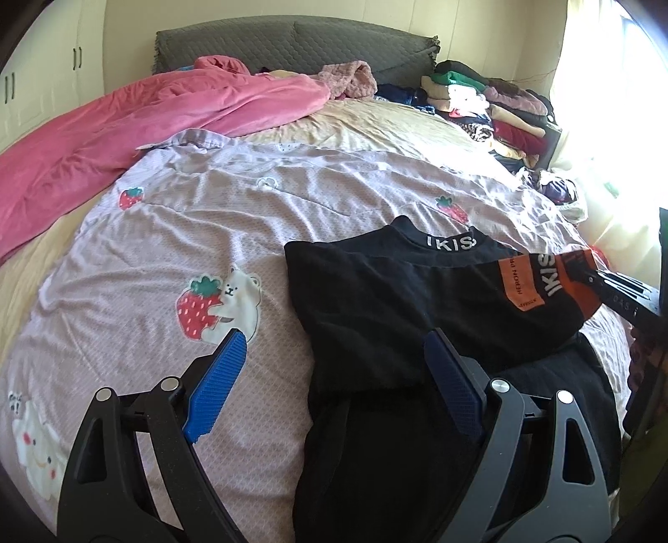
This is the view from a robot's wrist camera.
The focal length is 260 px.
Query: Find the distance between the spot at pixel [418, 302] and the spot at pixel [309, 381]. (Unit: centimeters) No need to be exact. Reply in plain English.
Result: Roughly 12cm.
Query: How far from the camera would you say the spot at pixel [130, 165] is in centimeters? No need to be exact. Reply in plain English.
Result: The depth is 42cm.
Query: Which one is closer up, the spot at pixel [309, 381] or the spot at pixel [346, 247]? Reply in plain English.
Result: The spot at pixel [309, 381] is closer.
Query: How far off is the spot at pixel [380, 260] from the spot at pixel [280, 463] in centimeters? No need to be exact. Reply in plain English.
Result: It comes to 20cm.
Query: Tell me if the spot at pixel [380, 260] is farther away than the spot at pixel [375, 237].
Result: Nope
